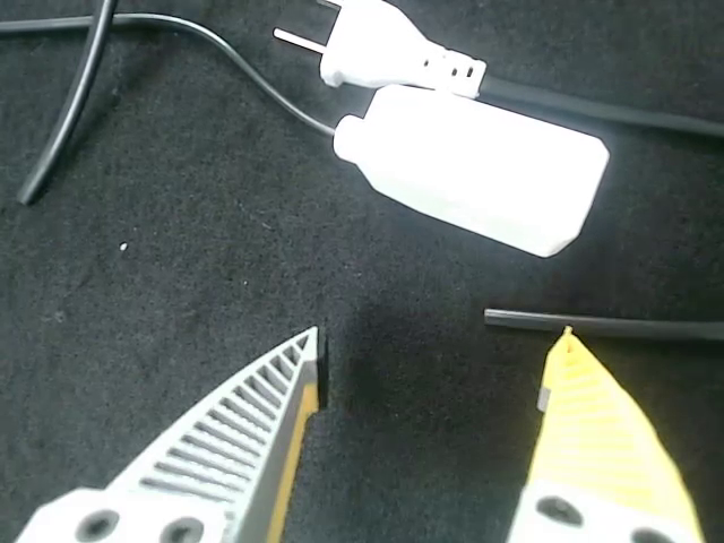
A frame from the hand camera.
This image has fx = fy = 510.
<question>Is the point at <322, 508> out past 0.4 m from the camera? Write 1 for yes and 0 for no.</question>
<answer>0</answer>
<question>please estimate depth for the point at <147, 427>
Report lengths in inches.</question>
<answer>6.7 in</answer>
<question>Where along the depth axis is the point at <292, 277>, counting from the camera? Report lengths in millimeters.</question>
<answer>166 mm</answer>
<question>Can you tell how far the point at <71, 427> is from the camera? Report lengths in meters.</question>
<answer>0.179 m</answer>
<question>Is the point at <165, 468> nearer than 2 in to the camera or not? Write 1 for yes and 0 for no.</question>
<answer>0</answer>
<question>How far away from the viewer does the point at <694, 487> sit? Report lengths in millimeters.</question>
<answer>133 mm</answer>
